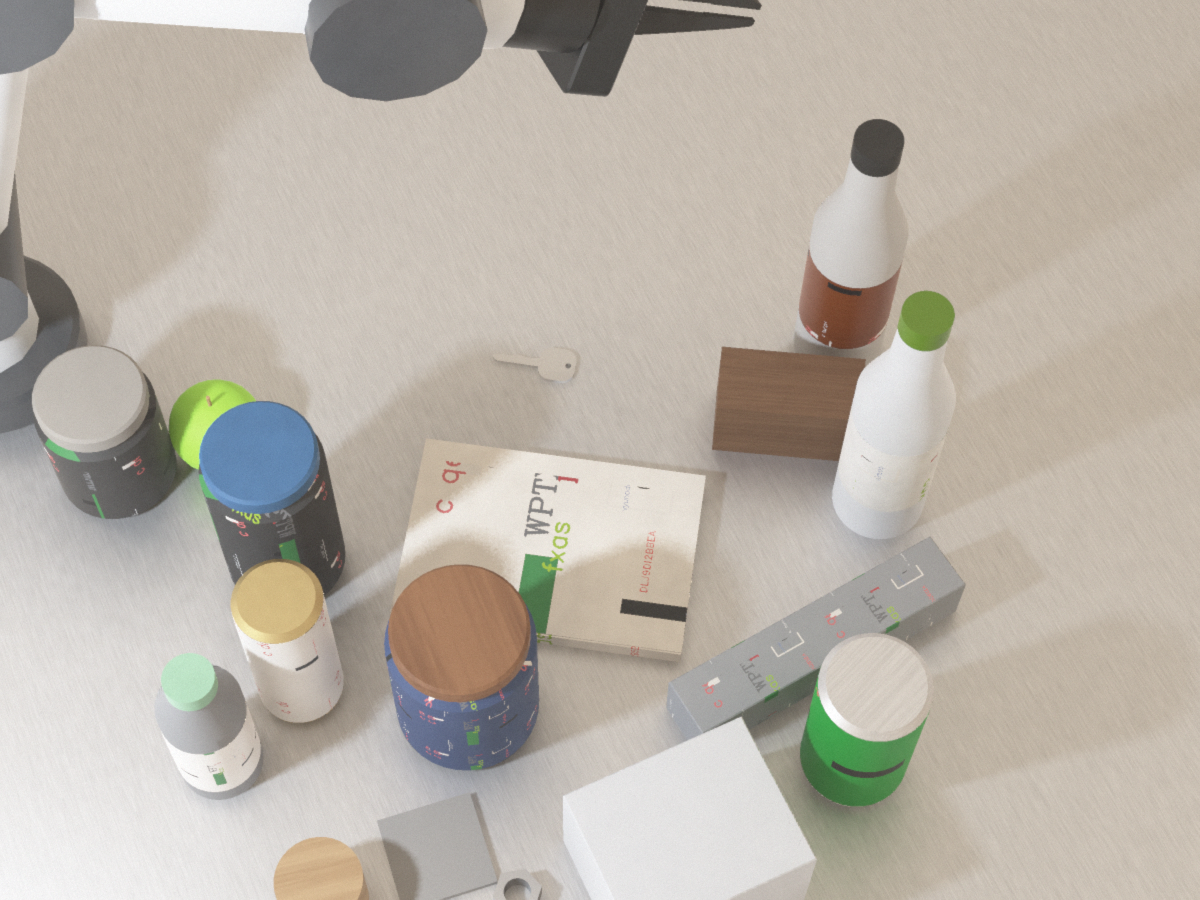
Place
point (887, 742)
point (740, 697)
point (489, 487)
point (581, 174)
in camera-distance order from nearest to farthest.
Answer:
1. point (887, 742)
2. point (740, 697)
3. point (489, 487)
4. point (581, 174)

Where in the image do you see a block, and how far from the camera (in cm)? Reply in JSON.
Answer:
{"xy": [784, 403], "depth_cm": 140.3}

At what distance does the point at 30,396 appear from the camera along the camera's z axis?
1.428m

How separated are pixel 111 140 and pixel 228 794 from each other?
0.505 m

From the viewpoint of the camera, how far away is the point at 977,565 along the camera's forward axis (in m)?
1.414

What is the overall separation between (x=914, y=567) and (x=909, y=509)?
0.044m

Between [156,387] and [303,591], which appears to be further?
[156,387]

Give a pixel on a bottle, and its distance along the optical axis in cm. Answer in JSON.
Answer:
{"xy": [898, 424], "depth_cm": 129.4}

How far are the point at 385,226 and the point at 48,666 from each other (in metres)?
0.385

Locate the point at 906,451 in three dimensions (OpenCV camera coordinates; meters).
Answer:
(0.184, 0.001, 1.314)

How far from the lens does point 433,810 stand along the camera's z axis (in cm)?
132.8

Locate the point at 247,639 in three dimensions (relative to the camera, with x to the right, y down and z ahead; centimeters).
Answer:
(-20.1, 10.8, 125.2)

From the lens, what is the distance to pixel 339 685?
1.351 metres

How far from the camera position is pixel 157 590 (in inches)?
55.09

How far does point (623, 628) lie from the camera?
1.376 meters

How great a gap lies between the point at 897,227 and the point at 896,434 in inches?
5.38

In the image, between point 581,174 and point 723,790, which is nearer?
point 723,790

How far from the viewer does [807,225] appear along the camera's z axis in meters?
1.536

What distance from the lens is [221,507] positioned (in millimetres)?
1280
